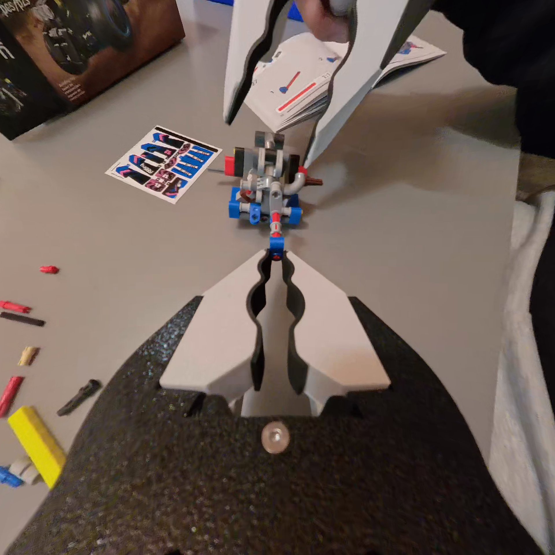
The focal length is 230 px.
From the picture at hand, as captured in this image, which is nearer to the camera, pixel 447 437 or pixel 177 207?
pixel 447 437

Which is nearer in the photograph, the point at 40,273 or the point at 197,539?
the point at 197,539

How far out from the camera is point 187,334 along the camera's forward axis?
0.079 metres

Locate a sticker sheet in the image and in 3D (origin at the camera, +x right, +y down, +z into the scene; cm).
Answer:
(163, 163), at (-11.3, -11.3, 23.2)

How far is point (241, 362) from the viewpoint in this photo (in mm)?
69

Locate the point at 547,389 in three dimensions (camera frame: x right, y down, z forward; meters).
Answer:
(0.211, 0.088, 0.182)

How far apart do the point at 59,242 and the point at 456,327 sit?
31.8 centimetres

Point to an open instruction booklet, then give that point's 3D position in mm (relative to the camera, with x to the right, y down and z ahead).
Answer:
[300,90], at (25, -204, 254)

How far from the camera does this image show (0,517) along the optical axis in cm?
12.6

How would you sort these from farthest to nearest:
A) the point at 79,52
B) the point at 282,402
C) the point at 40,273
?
the point at 79,52 > the point at 40,273 > the point at 282,402

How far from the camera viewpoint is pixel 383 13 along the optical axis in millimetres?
119

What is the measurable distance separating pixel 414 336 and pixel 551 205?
0.255 m

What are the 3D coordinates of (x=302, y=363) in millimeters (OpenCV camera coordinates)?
(7, 26, 70)

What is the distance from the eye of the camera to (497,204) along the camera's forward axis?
0.206 m

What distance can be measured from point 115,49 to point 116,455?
399mm

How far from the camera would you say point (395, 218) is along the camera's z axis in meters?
0.202

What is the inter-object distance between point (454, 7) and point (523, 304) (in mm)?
250

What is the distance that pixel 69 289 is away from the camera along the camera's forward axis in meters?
0.179

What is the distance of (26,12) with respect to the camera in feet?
0.672

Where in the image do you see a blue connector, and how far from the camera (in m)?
(276, 244), 0.130 m
